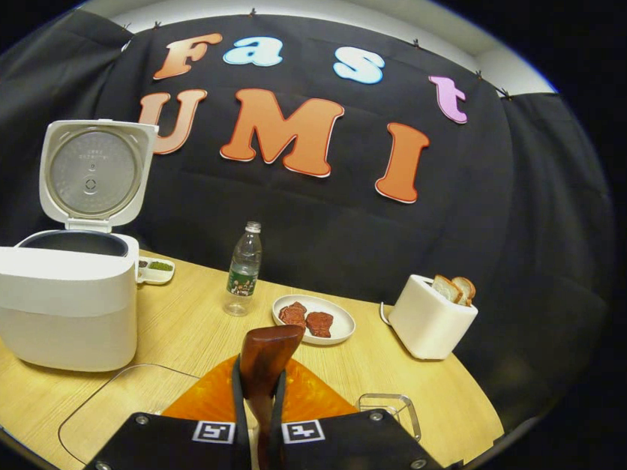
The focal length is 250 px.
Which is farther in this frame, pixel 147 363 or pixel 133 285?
pixel 147 363

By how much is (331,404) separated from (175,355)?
33.9 centimetres

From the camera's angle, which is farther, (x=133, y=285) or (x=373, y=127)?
(x=373, y=127)

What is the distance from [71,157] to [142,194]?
175 mm

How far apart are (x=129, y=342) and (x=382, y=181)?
79.5 cm

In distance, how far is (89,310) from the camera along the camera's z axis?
152 mm

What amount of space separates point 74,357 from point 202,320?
28.6 cm

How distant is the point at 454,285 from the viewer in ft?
1.513

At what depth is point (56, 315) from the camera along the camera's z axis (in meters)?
0.122

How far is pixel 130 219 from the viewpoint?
1.193 ft

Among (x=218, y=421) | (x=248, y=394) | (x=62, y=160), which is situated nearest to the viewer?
(x=218, y=421)

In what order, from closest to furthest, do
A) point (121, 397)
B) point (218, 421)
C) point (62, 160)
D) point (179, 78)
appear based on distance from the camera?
point (218, 421) < point (121, 397) < point (62, 160) < point (179, 78)

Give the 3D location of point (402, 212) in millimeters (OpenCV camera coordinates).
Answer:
(305, -88, 780)

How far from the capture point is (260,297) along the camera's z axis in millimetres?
602

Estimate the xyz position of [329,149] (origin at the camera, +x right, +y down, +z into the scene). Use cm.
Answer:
(6.3, -30.6, 72.6)

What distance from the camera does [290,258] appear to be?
0.789 m

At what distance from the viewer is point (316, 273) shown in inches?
31.65

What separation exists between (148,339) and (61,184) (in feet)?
1.209

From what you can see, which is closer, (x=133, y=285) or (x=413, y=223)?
(x=133, y=285)

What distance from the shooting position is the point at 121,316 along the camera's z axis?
19.2 cm

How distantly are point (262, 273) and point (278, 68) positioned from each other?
0.837 metres

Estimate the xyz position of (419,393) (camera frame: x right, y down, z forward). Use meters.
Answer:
(0.226, 0.320, 0.325)

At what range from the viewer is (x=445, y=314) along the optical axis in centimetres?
42.4
